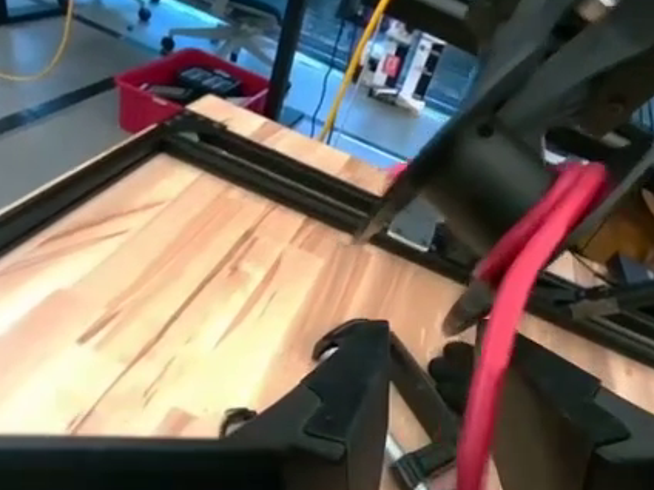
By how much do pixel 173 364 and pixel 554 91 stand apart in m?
0.34

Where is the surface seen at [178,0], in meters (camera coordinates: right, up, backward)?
(-0.879, 1.459, -3.096)

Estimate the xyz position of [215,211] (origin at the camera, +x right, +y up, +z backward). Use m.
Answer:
(-0.116, 0.035, -0.542)

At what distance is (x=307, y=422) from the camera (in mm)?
62

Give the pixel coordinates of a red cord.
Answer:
(494, 344)

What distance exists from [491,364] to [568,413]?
0.03m

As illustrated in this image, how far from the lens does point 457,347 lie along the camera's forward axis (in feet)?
1.50

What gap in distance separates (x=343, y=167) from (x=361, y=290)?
0.771ft

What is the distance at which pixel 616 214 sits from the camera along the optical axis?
119.7 cm

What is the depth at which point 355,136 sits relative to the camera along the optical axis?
267.5 centimetres

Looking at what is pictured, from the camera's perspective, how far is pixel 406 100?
317.7cm

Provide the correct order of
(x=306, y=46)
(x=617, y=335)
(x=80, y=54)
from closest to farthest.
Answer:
(x=617, y=335) → (x=80, y=54) → (x=306, y=46)

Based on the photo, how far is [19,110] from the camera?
2.05 metres

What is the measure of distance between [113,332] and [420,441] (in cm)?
25.4

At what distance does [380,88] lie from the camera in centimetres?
320.9

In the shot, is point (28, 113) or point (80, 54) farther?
point (80, 54)

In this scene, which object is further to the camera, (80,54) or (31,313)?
(80,54)

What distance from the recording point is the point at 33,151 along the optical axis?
1875 mm
